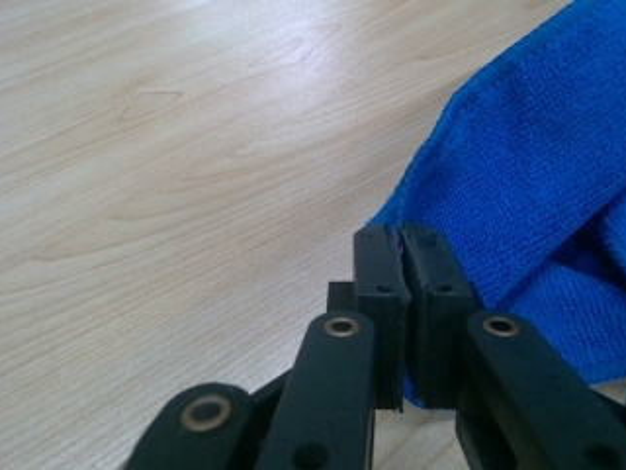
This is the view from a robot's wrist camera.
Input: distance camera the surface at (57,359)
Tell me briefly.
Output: Maybe 146mm.
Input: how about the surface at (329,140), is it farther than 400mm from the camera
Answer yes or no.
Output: No.
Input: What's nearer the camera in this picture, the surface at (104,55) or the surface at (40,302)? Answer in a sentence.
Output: That would be the surface at (40,302).
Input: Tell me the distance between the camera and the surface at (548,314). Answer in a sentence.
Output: The camera is 132mm from the surface at (548,314).
